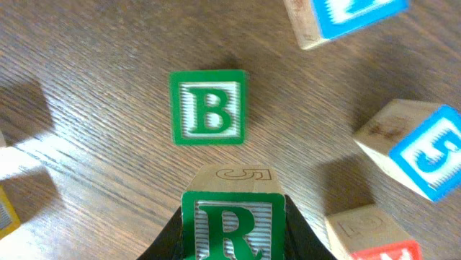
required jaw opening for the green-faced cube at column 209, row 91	0.030 meters.
